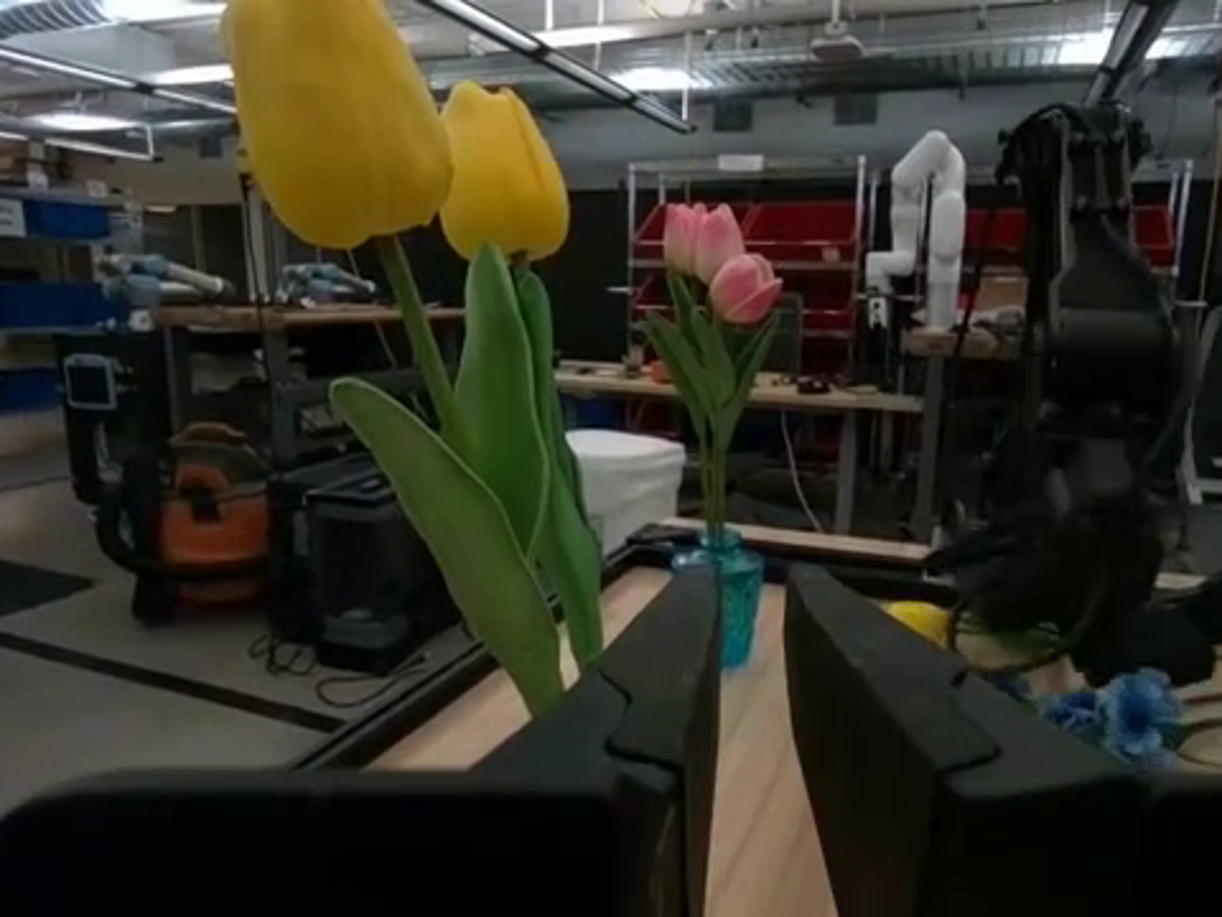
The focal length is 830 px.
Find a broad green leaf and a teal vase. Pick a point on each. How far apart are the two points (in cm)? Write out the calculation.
Broad green leaf: at (510, 419), depth ≈ 17.3 cm
Teal vase: at (737, 561), depth ≈ 62.9 cm
Gap in the image plane ≈ 11.2 cm
Depth gap = 62.9 - 17.3 = 45.6 cm
Straight-line distance = √(gap in the image plane² + depth gap²) = √(11.2² + 45.6²) = 47.0 cm
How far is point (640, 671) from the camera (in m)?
0.075
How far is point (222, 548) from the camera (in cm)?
259.5
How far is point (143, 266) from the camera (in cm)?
330.9
